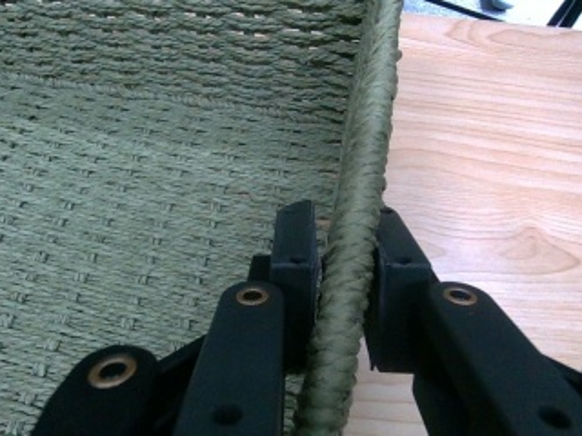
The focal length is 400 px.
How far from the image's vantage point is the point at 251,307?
0.069 metres

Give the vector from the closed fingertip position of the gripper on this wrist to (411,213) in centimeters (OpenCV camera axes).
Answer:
(5.3, -0.9, 9.2)

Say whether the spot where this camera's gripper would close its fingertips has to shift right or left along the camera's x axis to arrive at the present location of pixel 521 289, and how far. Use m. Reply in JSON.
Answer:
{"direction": "right", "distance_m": 0.099}

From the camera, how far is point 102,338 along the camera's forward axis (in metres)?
0.167

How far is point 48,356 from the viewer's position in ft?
0.540

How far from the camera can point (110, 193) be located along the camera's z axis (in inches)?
7.84

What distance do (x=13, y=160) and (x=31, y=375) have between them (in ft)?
0.370

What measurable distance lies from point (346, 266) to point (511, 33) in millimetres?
288

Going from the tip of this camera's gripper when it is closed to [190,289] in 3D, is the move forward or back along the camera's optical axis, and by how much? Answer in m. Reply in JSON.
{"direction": "forward", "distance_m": 0.066}

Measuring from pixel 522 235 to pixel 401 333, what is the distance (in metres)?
0.157

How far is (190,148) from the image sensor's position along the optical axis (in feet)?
0.697

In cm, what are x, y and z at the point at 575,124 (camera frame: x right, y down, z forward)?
(17.3, -5.7, 23.7)

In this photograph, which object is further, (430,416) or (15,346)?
(15,346)

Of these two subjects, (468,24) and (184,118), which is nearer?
(184,118)

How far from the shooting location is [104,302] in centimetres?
17.5

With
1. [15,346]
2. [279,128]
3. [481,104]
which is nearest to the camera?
[15,346]

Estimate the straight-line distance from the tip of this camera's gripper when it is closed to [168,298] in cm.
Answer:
9.5

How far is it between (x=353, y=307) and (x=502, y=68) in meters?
0.256

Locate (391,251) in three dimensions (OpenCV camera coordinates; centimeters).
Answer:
(2.0, 0.7, 8.0)

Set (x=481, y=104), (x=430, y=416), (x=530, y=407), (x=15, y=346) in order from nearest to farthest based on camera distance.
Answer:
1. (x=530, y=407)
2. (x=430, y=416)
3. (x=15, y=346)
4. (x=481, y=104)

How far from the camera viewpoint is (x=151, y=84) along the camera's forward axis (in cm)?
22.5

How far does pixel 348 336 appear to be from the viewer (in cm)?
7.0

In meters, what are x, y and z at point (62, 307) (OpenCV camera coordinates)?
(-0.100, 0.040, 0.174)

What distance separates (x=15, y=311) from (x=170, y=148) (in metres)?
0.104

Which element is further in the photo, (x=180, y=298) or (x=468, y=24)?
(x=468, y=24)

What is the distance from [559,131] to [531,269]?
0.099 metres

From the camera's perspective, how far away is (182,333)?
6.66 inches
